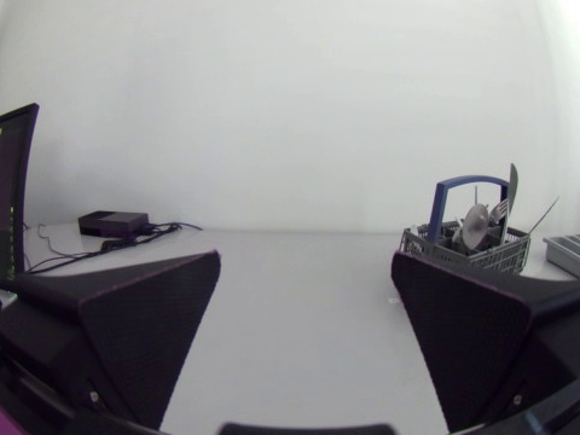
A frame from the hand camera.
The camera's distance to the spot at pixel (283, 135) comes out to 0.760 m.
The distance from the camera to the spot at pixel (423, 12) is 0.617 m.
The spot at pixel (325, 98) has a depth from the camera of 0.724 m.
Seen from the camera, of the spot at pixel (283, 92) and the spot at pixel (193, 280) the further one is the spot at pixel (283, 92).
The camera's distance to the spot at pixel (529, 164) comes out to 0.699 m.
